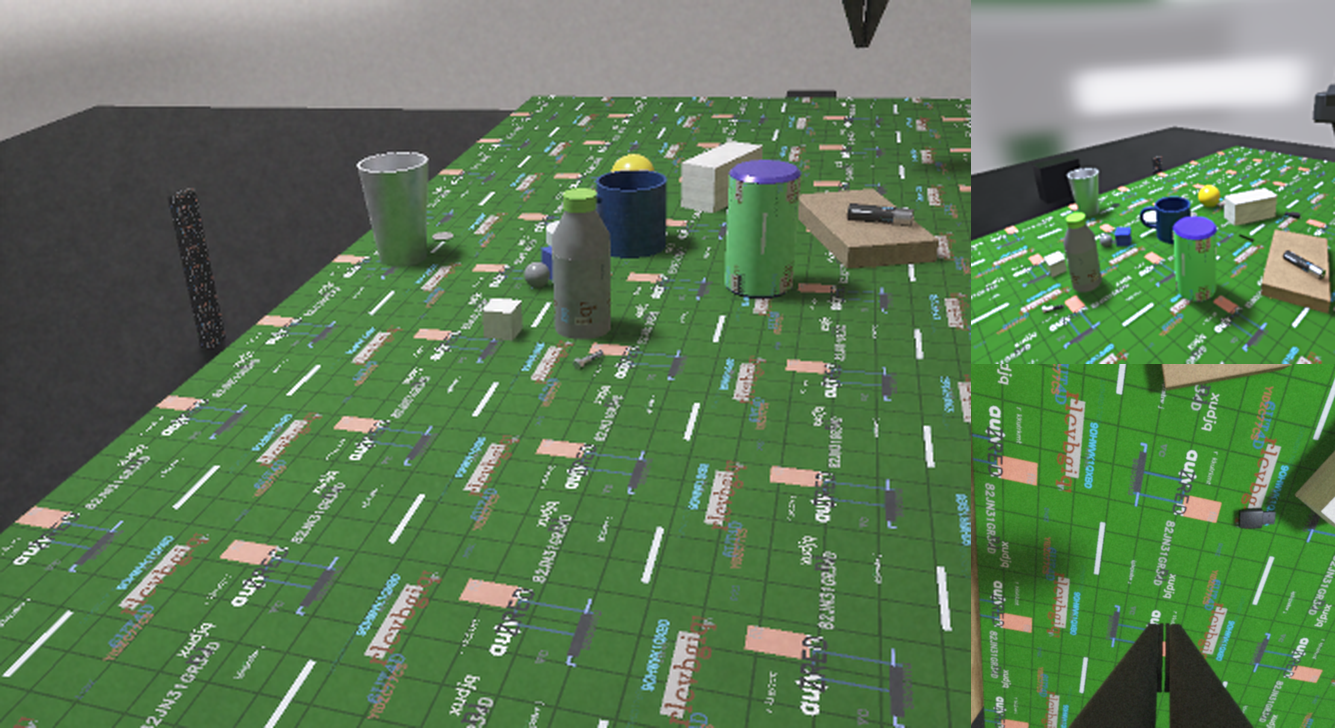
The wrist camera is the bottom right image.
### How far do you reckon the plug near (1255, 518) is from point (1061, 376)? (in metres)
Around 0.203 m, point to point.

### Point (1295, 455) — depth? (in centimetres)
Approximately 25.5 cm.

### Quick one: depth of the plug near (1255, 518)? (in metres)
That's 0.270 m.

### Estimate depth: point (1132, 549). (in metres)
0.302 m from the camera.

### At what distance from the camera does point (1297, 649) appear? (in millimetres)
334 mm.

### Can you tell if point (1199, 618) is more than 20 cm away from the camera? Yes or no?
yes

